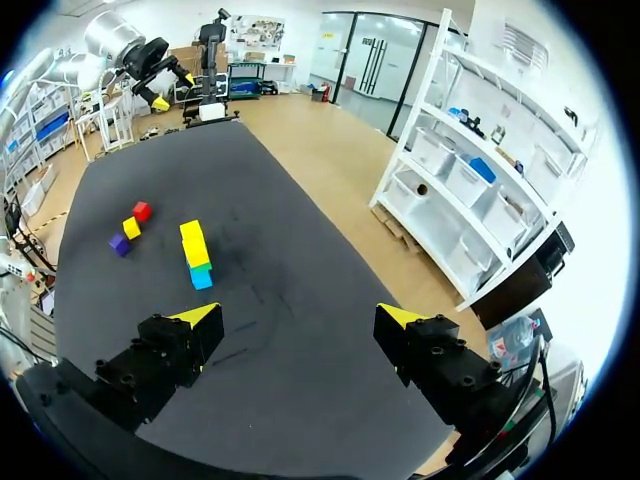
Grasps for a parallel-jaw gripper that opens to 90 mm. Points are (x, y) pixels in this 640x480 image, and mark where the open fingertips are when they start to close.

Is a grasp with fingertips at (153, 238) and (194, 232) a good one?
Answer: No

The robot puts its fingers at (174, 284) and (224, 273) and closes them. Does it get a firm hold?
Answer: No

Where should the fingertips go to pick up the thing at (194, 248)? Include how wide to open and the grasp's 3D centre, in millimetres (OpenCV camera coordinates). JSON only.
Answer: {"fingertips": [[181, 255], [213, 247]], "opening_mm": 53, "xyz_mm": [-166, 28, 292]}

